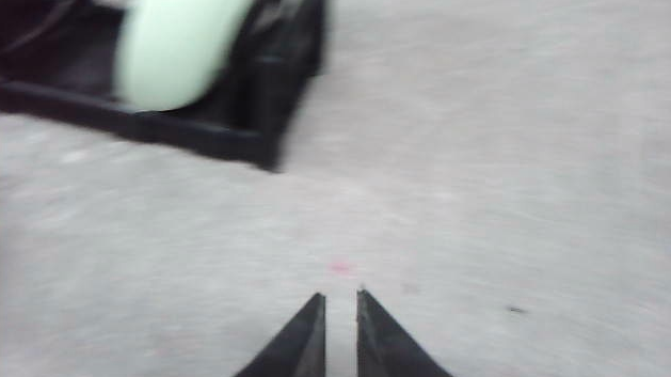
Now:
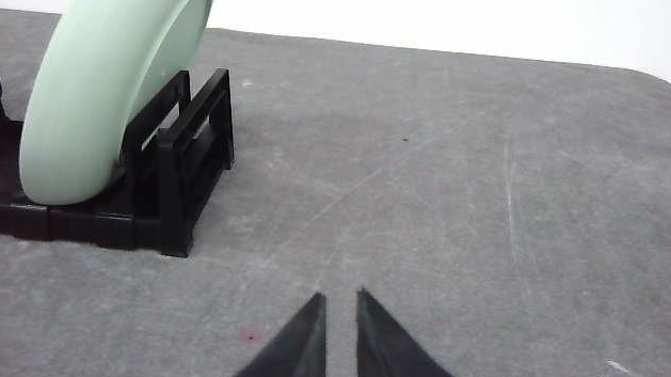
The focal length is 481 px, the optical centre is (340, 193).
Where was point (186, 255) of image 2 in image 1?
[278, 172]
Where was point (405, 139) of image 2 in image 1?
[519, 50]
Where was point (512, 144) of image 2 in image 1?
[645, 66]
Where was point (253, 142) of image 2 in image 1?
[348, 44]
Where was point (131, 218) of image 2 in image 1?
[226, 128]
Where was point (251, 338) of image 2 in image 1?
[340, 268]
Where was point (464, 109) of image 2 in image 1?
[592, 14]
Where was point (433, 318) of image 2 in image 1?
[529, 270]
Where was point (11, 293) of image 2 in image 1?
[115, 195]
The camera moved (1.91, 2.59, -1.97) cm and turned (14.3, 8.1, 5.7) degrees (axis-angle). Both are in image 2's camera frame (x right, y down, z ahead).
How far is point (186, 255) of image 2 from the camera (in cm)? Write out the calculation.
Same point in image 1: (278, 172)
Lens distortion: small
Corrected for the turn = (278, 172) rotated by (-14.3, -8.1, -5.7) degrees = (209, 305)
Disparity in y = 305 - 255 = 50 px
Pixels from centre = 305 - 193 = 112 px
Depth = (focal length * move down - pixels from centre * move ahead) / disparity = (481 * 2.59 - 112 * (-1.97)) / 50 = (1245.79 - (-220.64)) / 50 = 1466.43 / 50 = 29.3 cm
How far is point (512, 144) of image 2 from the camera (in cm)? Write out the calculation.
Same point in image 1: (645, 66)
Lens distortion: small
Corrected for the turn = (645, 66) rotated by (-14.3, -8.1, -5.7) degrees = (541, 170)
Disparity in x = 541 - 512 = 29 px
Pixels from centre = 541 - 340 = 201 px
Depth = (focal length * move right - pixels from centre * move ahead) / disparity = (481 * 1.91 - 201 * (-1.97)) / 29 = (918.71 - (-395.97)) / 29 = 1314.68 / 29 = 45.3 cm
